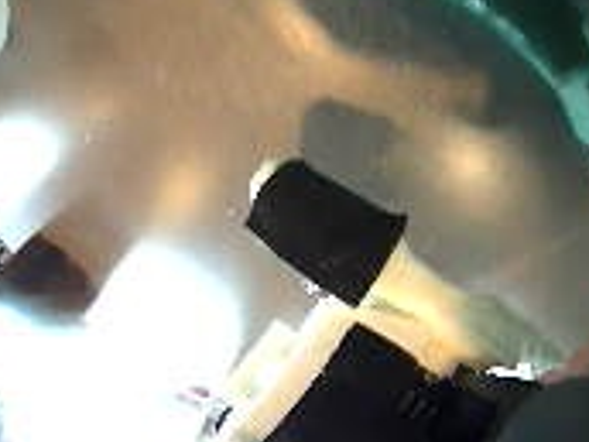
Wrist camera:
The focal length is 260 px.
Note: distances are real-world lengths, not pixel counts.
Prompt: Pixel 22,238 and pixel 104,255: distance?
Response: Approx. 24.0 cm

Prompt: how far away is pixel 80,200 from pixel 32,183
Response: Approx. 7.0 cm

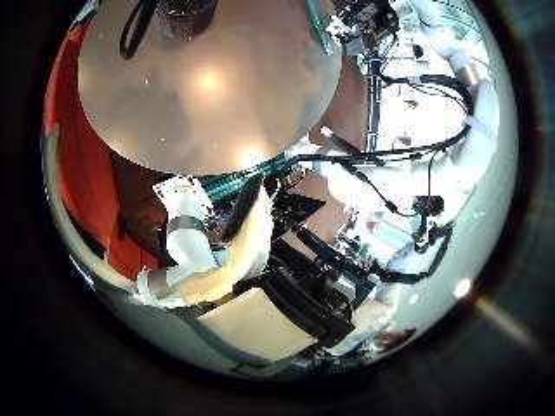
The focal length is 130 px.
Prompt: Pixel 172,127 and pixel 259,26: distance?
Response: Approx. 32.4 cm

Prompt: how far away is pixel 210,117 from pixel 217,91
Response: Approx. 6.0 cm

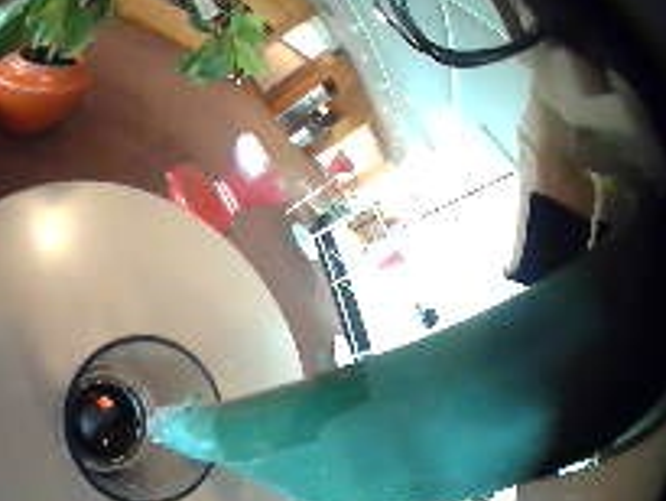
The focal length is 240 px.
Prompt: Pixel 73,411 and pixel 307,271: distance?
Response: Approx. 309.5 cm

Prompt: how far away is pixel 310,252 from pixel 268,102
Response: Approx. 560.0 cm

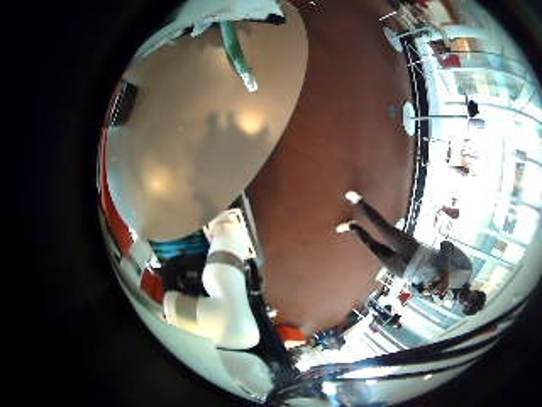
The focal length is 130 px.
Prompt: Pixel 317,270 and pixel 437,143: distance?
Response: Approx. 300.2 cm

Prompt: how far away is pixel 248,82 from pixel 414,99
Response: Approx. 301.6 cm

